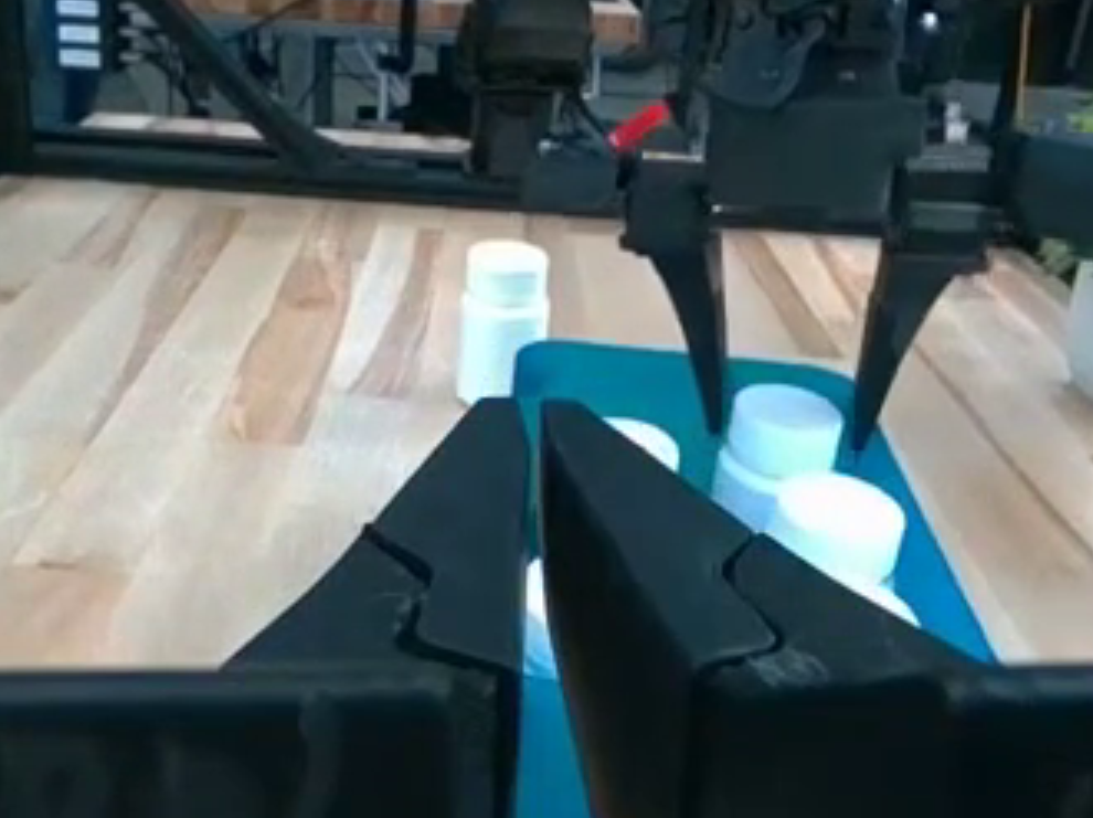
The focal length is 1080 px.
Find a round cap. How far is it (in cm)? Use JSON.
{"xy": [783, 422], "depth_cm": 30.4}
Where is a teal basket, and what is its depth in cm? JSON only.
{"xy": [660, 395], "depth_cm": 42.1}
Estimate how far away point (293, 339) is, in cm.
55.1
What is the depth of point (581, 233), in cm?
73.5
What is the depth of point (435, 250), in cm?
68.3
